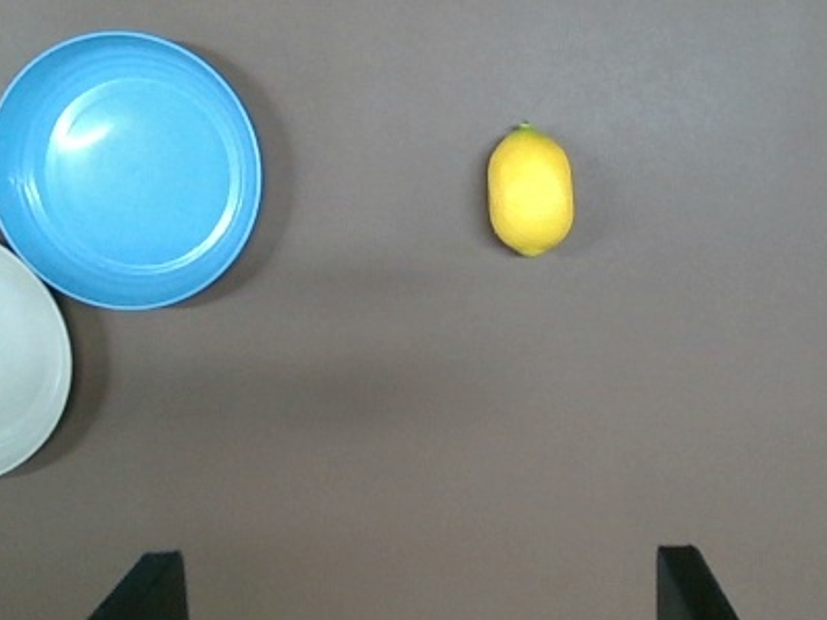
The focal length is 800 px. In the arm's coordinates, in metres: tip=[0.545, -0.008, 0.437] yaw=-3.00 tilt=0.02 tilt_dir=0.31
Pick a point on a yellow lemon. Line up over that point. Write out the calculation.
Yellow lemon: pixel (532, 193)
Where the gripper would land: (469, 278)
Gap right in the picture ≈ 0.043 m
Gap up in the picture ≈ 0.064 m
Picture right, in the arm's axes = (cos(yaw), sin(yaw)) = (cos(-3.00), sin(-3.00)) = (-0.990, -0.141)
Picture up, in the arm's axes = (-sin(yaw), cos(yaw)) = (0.141, -0.990)
Move = gap right * picture right + gap up * picture up = 0.043 * (-0.990, -0.141) + 0.064 * (0.141, -0.990) = (-0.034, -0.069) m
Goal = tip + move = (0.545, -0.008) + (-0.034, -0.069) = (0.511, -0.077) m
Length of the move = sqrt((-0.034)^2 + (-0.069)^2) = 0.077 m
Lined up to begin with (within 0.02 m)? 0.077 >= 0.02, so no
